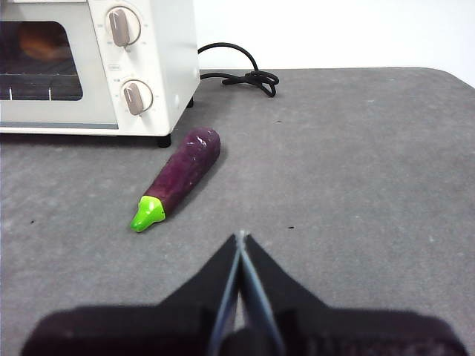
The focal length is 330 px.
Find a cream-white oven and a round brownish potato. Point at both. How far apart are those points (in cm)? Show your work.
Cream-white oven: pixel (91, 67), depth ≈ 37.3 cm
Round brownish potato: pixel (43, 40), depth ≈ 36.3 cm
Gap across the image ≈ 5.5 cm
Depth gap = 37.3 − 36.3 = 1.0 cm
Total distance = √(gap across the image² + depth gap²) = √(5.5² + 1.0²) = 5.6 cm
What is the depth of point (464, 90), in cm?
61.9
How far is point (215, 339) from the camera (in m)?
0.075
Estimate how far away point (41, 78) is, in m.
0.389
